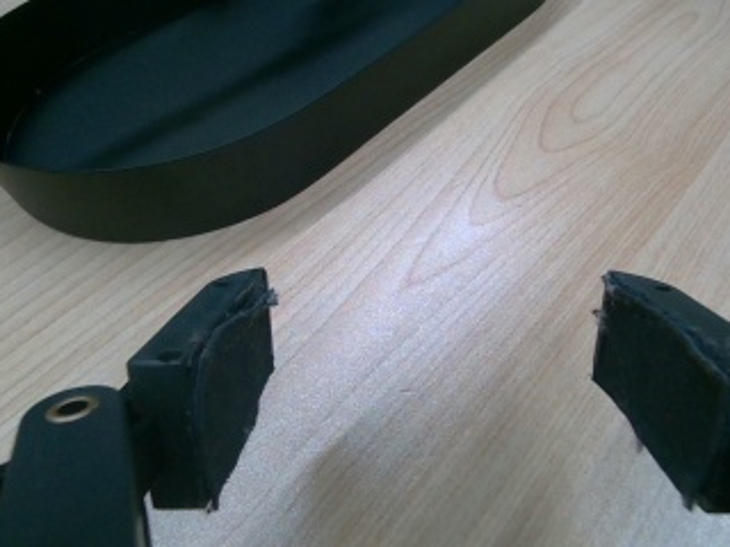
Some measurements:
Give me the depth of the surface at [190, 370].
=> roughly 6.8 cm
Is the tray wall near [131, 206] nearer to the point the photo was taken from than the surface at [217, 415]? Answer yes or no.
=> no
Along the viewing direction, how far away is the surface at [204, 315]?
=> roughly 8.0 cm
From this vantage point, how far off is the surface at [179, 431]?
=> roughly 7.0 cm
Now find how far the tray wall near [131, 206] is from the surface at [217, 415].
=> roughly 10.1 cm
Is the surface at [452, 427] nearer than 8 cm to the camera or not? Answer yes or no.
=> no
